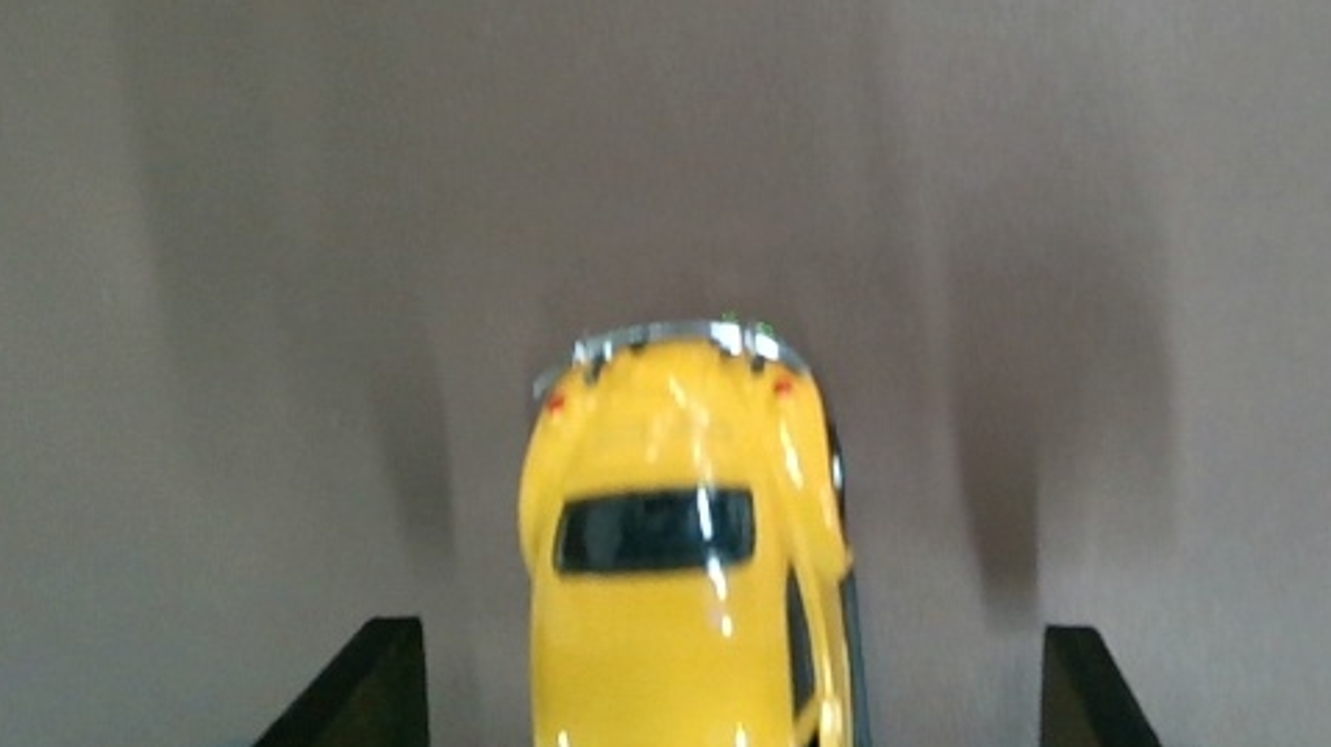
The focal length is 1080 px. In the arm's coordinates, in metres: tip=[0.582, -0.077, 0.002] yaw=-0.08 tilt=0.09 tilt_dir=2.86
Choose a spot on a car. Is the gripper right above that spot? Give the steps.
Car: pixel (684, 662)
Going straight down, the gripper lands at: (744, 651)
Gap right in the image ≈ -0.003 m
Gap up in the image ≈ 0.014 m
Image right, in the arm's axes = (cos(yaw), sin(yaw)) = (cos(-0.08), sin(-0.08)) = (0.997, -0.080)
Image up, in the arm's axes = (-sin(yaw), cos(yaw)) = (0.080, 0.997)
Move = gap right × image right + gap up × image up = -0.003 × (0.997, -0.080) + 0.014 × (0.080, 0.997) = (-0.002, 0.014) m
Target = tip + move = (0.582, -0.077) + (-0.002, 0.014) = (0.580, -0.063) m
Distance to move = √((-0.002)² + 0.014²) = 0.014 m
Lined up (within 0.02 m)? 0.014 < 0.02, so yes
